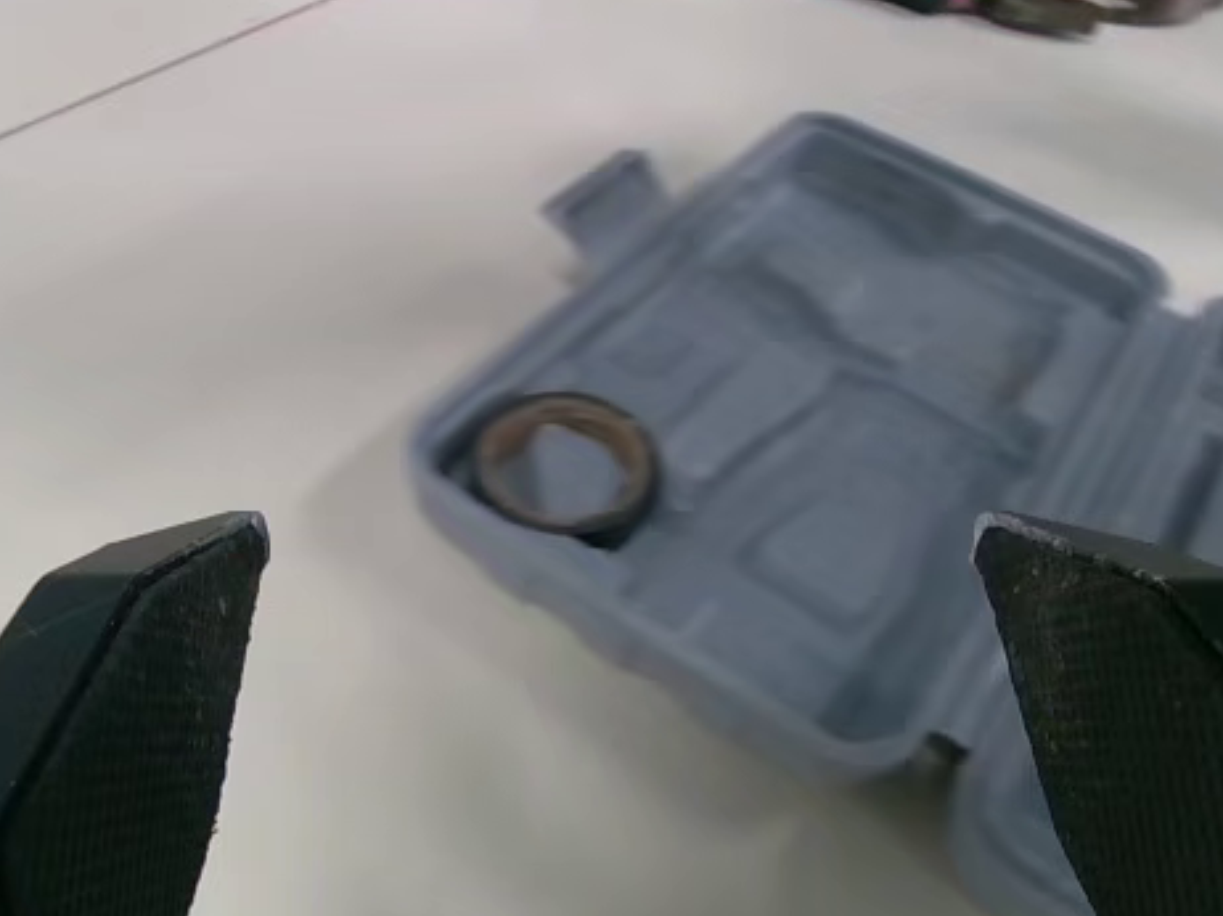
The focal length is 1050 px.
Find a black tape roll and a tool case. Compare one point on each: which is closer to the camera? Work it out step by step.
Black tape roll: pixel (514, 422), depth ≈ 24.1 cm
Tool case: pixel (869, 350), depth ≈ 27.3 cm
Depths: 24.1 < 27.3
Closer to the camera: black tape roll
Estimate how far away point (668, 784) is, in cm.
19.9
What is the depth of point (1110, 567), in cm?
8.0
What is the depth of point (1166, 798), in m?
0.073
